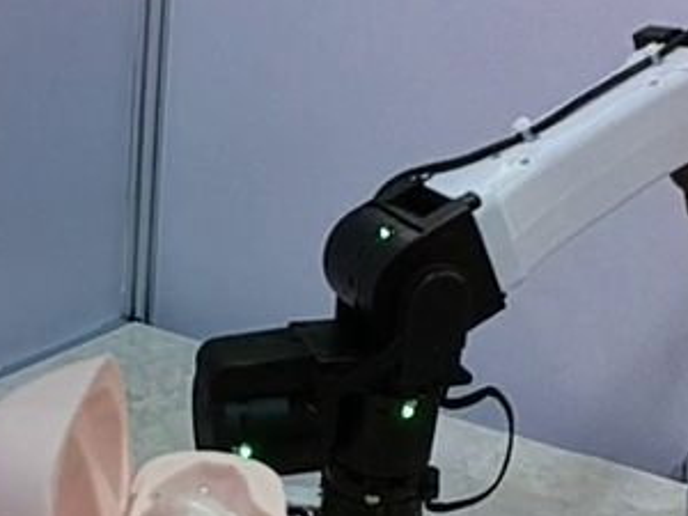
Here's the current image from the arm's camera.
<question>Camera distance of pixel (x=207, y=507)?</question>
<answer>8.1 centimetres</answer>
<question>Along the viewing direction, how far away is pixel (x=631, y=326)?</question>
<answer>81.4 centimetres</answer>
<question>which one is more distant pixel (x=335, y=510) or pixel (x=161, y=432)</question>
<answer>Pixel (x=161, y=432)</answer>
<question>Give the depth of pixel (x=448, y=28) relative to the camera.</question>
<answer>83.1 centimetres</answer>
